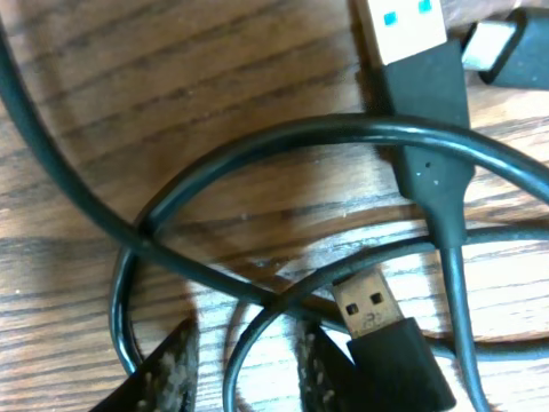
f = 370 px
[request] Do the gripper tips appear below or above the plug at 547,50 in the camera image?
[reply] below
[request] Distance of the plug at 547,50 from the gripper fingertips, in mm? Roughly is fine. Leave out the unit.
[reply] 86
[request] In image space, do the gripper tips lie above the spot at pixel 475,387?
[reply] yes
